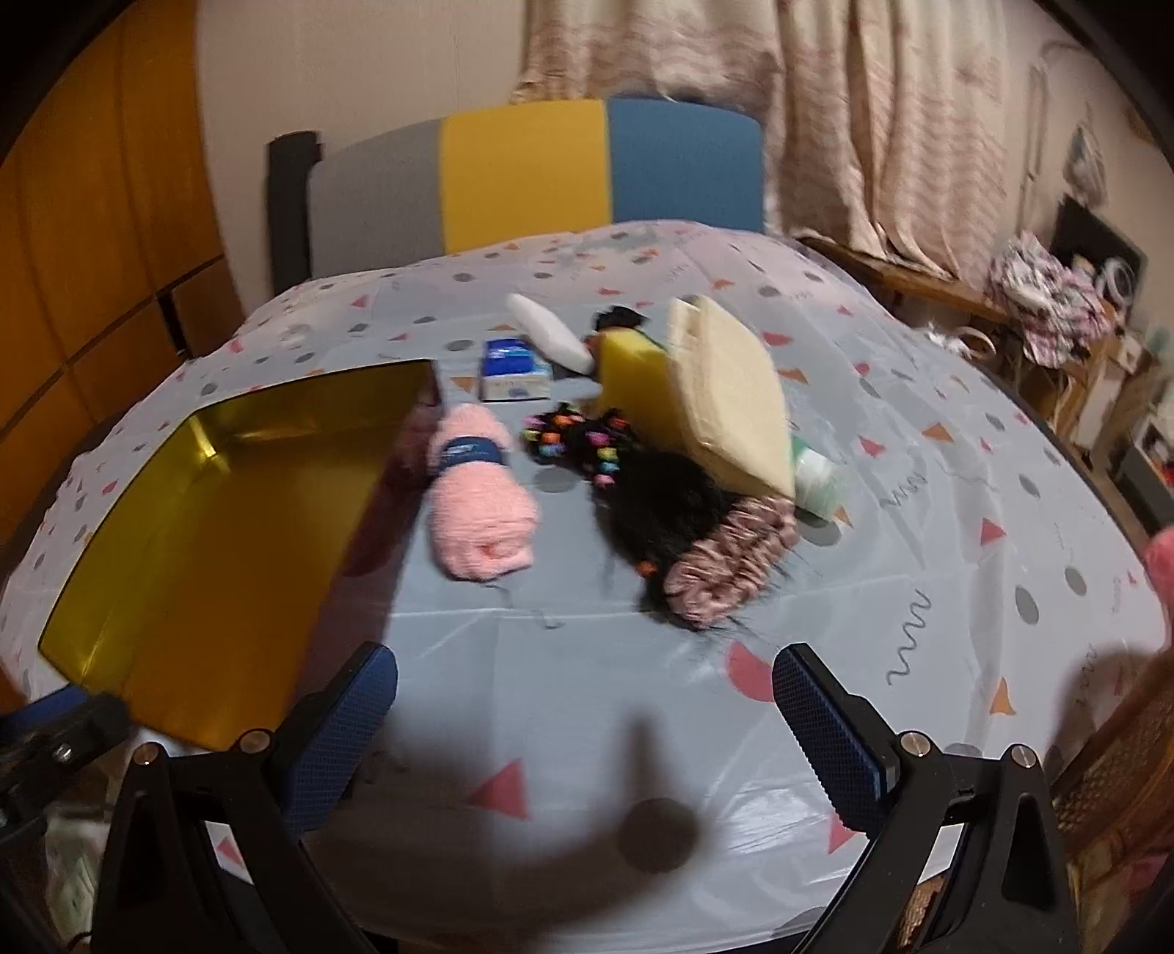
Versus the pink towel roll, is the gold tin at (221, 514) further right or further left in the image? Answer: left
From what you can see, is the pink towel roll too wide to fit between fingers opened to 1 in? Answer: yes
